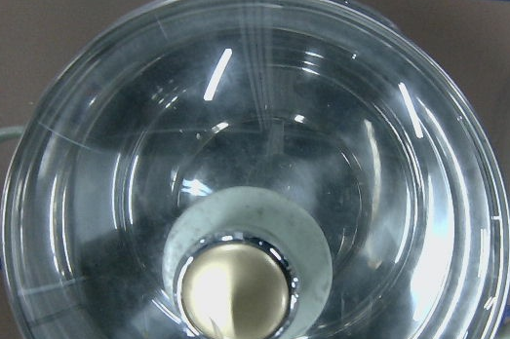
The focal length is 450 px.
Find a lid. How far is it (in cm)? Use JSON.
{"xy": [268, 94], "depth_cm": 27.9}
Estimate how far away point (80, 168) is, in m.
0.233
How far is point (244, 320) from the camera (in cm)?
15.9
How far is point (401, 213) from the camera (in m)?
0.296
